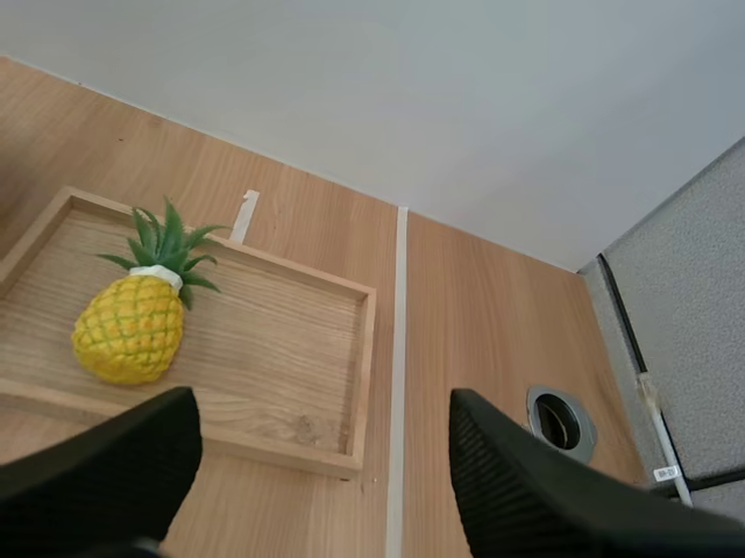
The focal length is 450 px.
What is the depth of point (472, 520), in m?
0.092
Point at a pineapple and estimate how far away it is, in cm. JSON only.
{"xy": [128, 334], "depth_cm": 25.5}
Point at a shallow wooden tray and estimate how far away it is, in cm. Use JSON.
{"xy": [275, 353], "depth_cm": 34.7}
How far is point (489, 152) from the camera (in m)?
0.467
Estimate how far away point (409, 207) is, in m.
0.528
